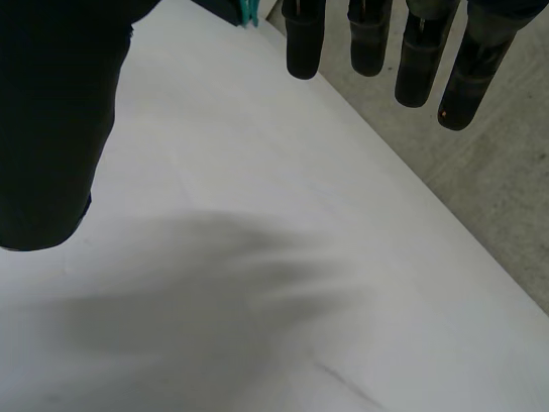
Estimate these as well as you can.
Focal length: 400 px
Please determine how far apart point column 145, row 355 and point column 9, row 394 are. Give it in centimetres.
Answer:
4.2 centimetres.
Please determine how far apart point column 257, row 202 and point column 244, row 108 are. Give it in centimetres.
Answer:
15.3 centimetres.
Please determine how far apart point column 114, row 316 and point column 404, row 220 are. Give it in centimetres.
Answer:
35.5 centimetres.
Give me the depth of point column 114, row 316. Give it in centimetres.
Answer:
14.6 centimetres.
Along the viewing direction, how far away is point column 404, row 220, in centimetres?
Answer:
43.7 centimetres.
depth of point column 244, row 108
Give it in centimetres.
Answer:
39.3 centimetres.
